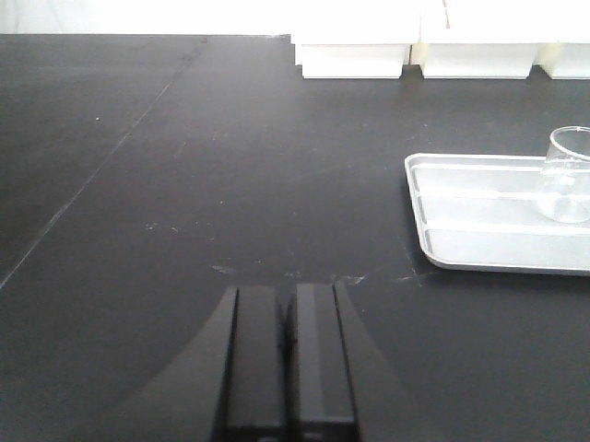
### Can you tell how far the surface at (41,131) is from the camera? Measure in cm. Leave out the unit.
52.4

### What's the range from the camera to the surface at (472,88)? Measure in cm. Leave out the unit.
57.8

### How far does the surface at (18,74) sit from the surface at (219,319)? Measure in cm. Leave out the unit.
74.3

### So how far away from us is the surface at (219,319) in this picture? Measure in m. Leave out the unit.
0.098

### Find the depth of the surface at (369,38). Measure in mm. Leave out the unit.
551

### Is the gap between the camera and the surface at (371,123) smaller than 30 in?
yes

